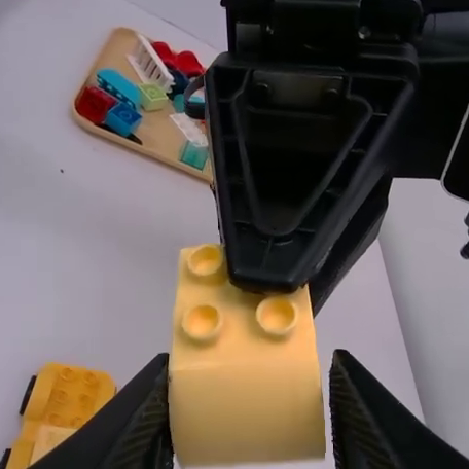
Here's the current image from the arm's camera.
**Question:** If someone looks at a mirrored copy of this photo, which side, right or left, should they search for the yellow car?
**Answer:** Right.

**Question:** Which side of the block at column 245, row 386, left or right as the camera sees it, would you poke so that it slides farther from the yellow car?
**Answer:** Left.

